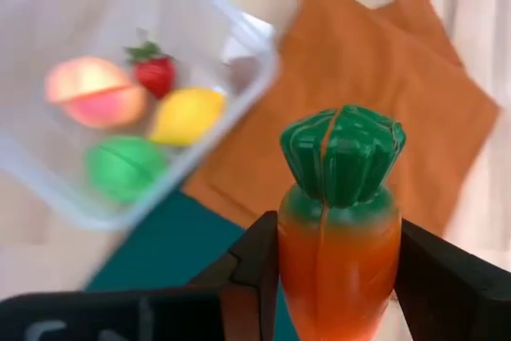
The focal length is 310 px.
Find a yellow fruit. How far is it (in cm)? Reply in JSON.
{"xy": [188, 114], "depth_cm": 22.6}
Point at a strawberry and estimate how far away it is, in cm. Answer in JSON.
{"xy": [154, 70], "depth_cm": 23.4}
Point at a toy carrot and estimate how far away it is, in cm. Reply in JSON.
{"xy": [339, 238], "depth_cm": 8.1}
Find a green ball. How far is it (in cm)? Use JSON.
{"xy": [123, 167], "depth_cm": 20.5}
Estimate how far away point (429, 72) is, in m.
0.300
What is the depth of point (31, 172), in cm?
23.5
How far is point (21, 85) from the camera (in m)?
0.241
